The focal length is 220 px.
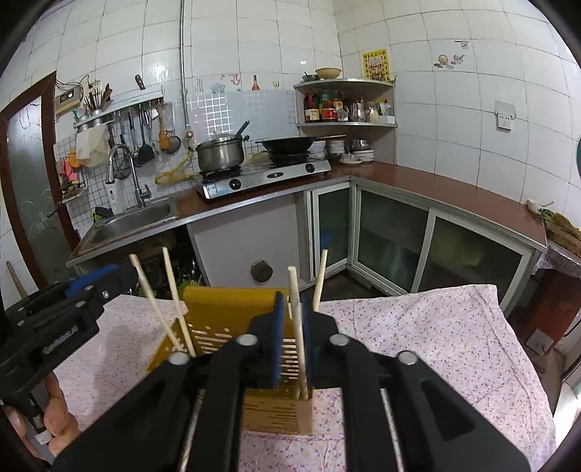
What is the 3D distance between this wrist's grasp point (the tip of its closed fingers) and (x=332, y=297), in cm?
134.1

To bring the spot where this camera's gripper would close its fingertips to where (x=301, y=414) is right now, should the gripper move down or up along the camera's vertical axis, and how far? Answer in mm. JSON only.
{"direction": "down", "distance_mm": 109}

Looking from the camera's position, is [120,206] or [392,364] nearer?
[392,364]

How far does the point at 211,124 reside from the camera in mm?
1234

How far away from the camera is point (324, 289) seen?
1.47m

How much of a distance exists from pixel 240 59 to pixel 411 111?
1.23 metres

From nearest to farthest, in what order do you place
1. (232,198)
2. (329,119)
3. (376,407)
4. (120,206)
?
(376,407) < (232,198) < (120,206) < (329,119)

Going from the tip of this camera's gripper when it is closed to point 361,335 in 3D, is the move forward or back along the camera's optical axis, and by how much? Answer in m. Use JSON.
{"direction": "forward", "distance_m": 0.182}

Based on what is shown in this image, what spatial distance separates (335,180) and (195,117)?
0.95 meters

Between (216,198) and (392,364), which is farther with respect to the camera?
(216,198)

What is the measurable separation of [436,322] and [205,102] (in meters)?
1.53

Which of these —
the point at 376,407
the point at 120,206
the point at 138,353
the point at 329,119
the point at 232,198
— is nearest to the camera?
the point at 376,407

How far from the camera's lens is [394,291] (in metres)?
1.20

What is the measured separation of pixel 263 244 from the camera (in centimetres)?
117.2

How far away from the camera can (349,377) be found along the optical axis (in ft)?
0.19

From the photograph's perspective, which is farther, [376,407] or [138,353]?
[138,353]

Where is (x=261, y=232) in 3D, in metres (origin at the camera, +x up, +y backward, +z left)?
(0.029, -1.139, 0.156)

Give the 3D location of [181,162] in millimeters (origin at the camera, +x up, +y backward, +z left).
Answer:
(470, -1209, 680)

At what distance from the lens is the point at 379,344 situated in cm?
29.2

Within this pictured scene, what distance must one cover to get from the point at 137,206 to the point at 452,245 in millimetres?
1671

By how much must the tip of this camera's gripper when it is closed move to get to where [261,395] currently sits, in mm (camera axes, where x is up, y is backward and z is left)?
(-81, -7, 23)

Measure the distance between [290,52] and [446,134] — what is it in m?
1.27

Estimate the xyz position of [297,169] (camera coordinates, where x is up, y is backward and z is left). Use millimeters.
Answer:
(361, -1124, -32)

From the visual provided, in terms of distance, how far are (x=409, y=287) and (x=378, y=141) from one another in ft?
3.72

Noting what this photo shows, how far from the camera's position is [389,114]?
52.76 inches

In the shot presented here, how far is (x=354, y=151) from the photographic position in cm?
160.8

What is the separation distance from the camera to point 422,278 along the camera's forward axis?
100.1 cm
